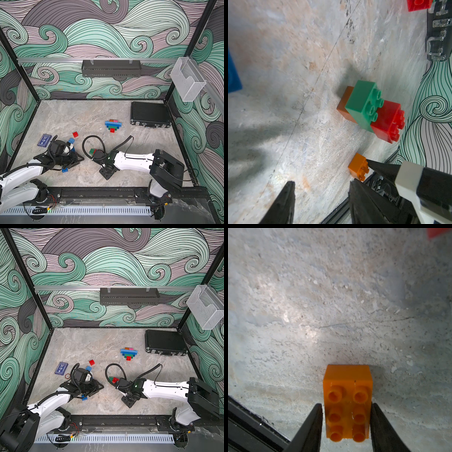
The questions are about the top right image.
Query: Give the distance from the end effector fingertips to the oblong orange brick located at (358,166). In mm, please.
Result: 145 mm
